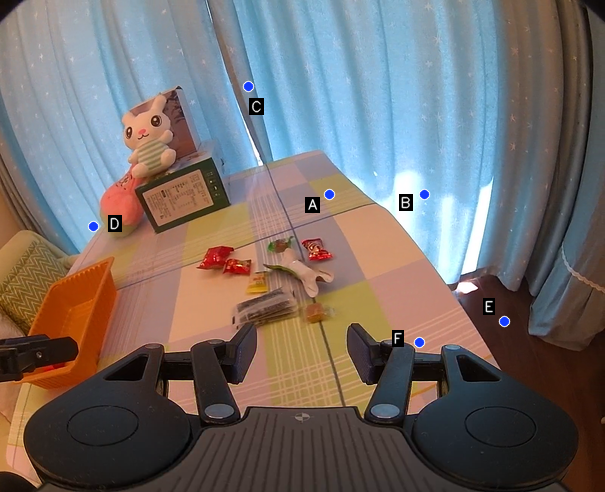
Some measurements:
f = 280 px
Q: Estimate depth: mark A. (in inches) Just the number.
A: 22.9
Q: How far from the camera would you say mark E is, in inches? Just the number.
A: 40.9
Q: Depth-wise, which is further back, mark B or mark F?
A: mark B
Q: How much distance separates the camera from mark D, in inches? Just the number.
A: 46.1
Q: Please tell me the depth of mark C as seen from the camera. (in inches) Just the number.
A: 27.8
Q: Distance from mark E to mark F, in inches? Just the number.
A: 43.7
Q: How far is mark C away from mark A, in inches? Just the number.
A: 17.6
